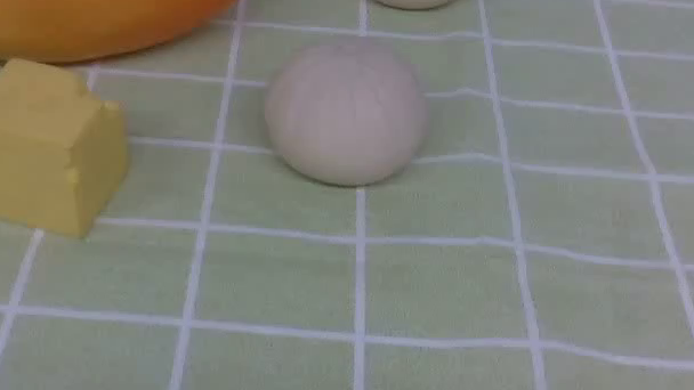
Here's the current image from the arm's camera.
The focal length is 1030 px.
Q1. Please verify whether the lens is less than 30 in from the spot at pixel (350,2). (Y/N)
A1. Y

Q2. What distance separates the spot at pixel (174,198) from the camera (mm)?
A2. Roughly 324 mm

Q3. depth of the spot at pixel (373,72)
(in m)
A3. Roughly 0.33 m

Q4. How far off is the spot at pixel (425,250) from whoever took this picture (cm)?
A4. Roughly 32 cm

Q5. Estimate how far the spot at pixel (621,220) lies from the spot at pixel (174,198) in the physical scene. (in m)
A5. Roughly 0.14 m

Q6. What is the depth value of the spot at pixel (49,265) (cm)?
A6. Roughly 30 cm

